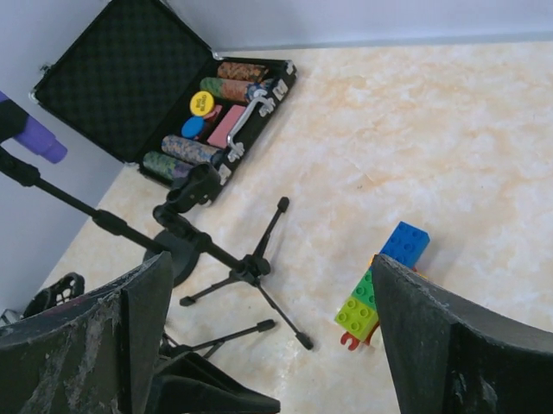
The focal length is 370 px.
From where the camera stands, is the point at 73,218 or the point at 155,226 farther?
the point at 73,218

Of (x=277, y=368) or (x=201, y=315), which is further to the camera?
(x=201, y=315)

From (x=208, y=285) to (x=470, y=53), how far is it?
1.644 ft

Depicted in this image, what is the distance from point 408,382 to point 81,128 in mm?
731

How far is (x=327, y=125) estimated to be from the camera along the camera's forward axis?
590 millimetres

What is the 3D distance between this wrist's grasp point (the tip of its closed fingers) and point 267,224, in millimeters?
398

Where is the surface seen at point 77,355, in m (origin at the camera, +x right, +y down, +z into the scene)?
(-0.041, 0.031, 0.077)

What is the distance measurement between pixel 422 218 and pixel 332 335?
17.2 centimetres

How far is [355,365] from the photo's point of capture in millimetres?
393

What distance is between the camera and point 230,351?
0.473 meters

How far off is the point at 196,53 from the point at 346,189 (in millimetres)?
478

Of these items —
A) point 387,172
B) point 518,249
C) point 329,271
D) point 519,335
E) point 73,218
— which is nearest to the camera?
point 519,335

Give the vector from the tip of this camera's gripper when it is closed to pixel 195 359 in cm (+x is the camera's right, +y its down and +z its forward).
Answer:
(-5.7, 8.9, 12.1)

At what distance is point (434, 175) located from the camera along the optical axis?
1.502 ft

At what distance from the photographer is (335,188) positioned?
0.520 meters

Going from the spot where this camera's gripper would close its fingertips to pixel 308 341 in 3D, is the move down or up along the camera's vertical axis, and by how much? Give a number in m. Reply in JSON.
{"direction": "down", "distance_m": 0.131}

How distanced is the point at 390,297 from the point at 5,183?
0.808m

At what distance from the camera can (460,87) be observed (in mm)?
505

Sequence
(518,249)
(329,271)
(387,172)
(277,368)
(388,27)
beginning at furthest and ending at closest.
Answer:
1. (388,27)
2. (387,172)
3. (329,271)
4. (277,368)
5. (518,249)

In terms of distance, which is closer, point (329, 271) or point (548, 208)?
point (548, 208)

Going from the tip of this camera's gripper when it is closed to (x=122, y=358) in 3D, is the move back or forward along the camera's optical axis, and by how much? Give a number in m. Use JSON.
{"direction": "back", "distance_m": 0.049}

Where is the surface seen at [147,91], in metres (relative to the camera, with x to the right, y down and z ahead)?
(-0.255, -0.227, 0.740)

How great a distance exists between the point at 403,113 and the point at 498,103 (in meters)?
0.119

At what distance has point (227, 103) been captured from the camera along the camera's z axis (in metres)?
0.717

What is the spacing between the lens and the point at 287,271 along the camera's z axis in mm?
492

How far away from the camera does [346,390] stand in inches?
15.13

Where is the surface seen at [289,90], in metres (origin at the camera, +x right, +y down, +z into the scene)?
(0.024, -0.210, 0.675)
